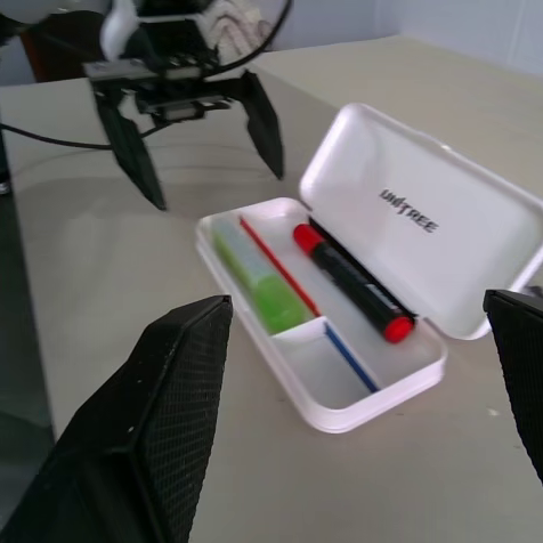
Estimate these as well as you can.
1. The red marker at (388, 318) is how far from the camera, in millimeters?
Depth: 276 mm.
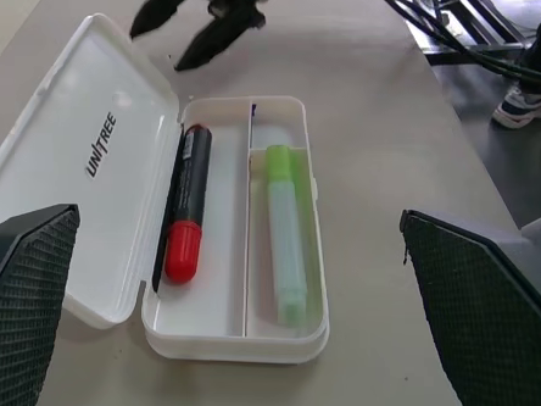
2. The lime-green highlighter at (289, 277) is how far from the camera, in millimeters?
Depth: 239 mm.
